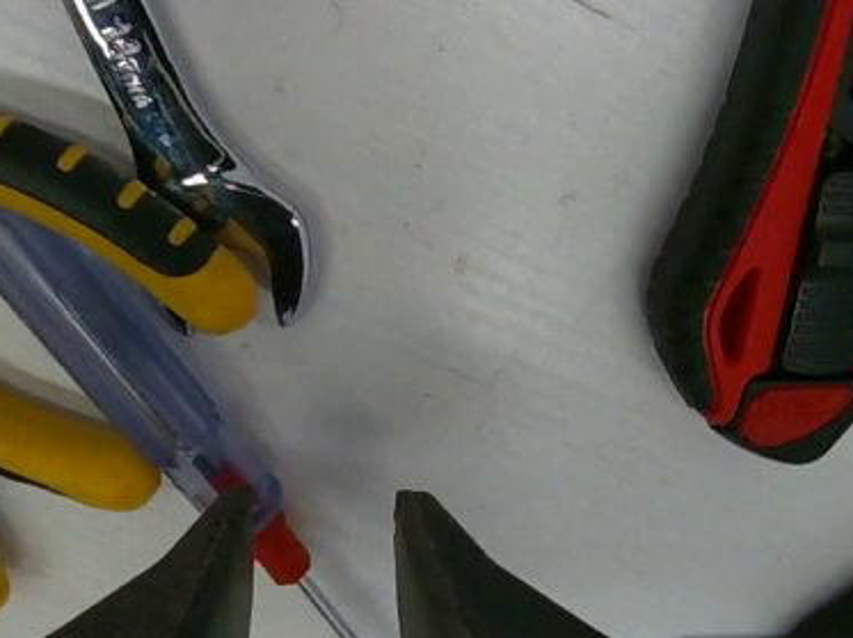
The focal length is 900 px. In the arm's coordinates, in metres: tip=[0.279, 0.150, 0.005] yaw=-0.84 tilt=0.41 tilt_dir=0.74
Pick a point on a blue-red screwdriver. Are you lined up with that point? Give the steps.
Blue-red screwdriver: at (104, 355)
Spot straight below the gripper: (320, 457)
Gap right in the image ≈ -0.034 m
Gap up in the image ≈ 0.025 m
Image right, in the arm's axes = (cos(yaw), sin(yaw)) = (cos(-0.84), sin(-0.84)) = (0.667, -0.745)
Image up, in the arm's axes = (-sin(yaw), cos(yaw)) = (0.745, 0.667)
Move = gap right * image right + gap up * image up = -0.034 * (0.667, -0.745) + 0.025 * (0.745, 0.667) = (-0.004, 0.042) m
Goal = tip + move = (0.279, 0.150) + (-0.004, 0.042) = (0.275, 0.192) m
Length of the move = sqrt((-0.004)^2 + 0.042^2) = 0.042 m
Lined up (within 0.02 m)? 0.042 >= 0.02, so no
